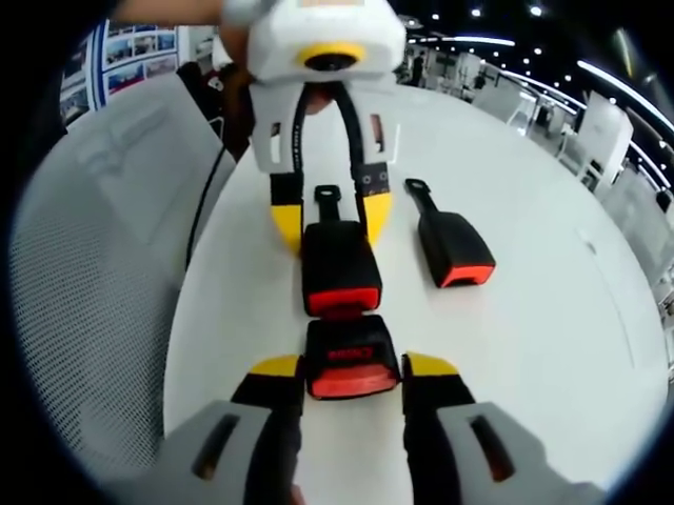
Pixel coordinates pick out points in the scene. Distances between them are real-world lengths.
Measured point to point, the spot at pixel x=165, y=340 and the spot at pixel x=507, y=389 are 29 centimetres apart.
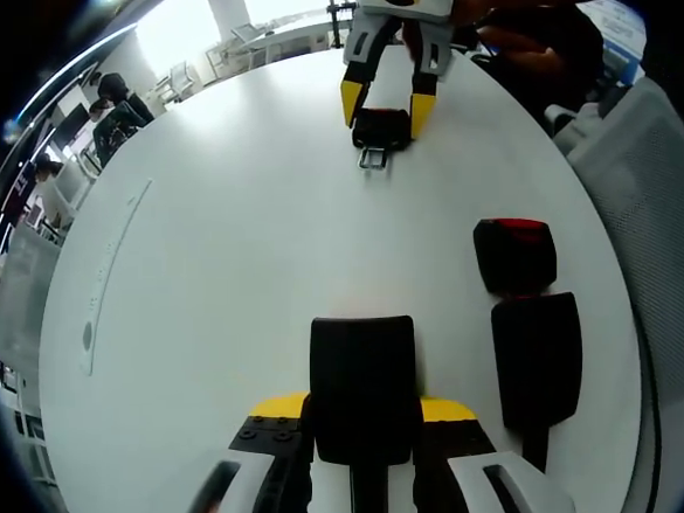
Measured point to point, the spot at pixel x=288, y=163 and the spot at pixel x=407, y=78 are 24 centimetres apart.
